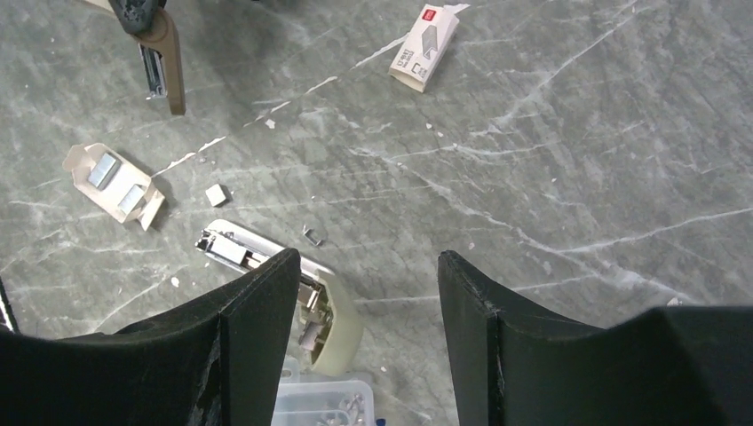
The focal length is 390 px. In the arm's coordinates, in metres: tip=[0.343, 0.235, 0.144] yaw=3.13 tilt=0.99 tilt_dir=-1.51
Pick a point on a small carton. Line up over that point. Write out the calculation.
Small carton: at (427, 42)
Where the gripper would land: (394, 257)
Offset right in the image ~ 0.025 m
Offset up in the image ~ 0.150 m
Image right, in the arm's axes = (cos(yaw), sin(yaw)) = (cos(3.13), sin(3.13)) = (-1.000, 0.012)
Image up, in the arm's axes = (-sin(yaw), cos(yaw)) = (-0.012, -1.000)
Move = offset right * image right + offset up * image up = 0.025 * (-1.000, 0.012) + 0.150 * (-0.012, -1.000) = (-0.027, -0.150) m
Goal = tip + move = (0.343, 0.235) + (-0.027, -0.150) = (0.316, 0.085) m
Length of the move = sqrt((-0.027)**2 + (-0.150)**2) = 0.152 m
Lined up to begin with (within 0.02 m)? 0.152 >= 0.02, so no
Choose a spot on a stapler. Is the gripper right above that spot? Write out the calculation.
Stapler: at (147, 24)
Where the gripper would land: (394, 257)
Offset right in the image ~ -0.141 m
Offset up in the image ~ 0.136 m
Image right, in the arm's axes = (cos(yaw), sin(yaw)) = (cos(3.13), sin(3.13)) = (-1.000, 0.012)
Image up, in the arm's axes = (-sin(yaw), cos(yaw)) = (-0.012, -1.000)
Move = offset right * image right + offset up * image up = -0.141 * (-1.000, 0.012) + 0.136 * (-0.012, -1.000) = (0.139, -0.138) m
Goal = tip + move = (0.343, 0.235) + (0.139, -0.138) = (0.482, 0.097) m
Length of the move = sqrt(0.139**2 + (-0.138)**2) = 0.196 m
Lined up (within 0.02 m)? 0.196 >= 0.02, so no
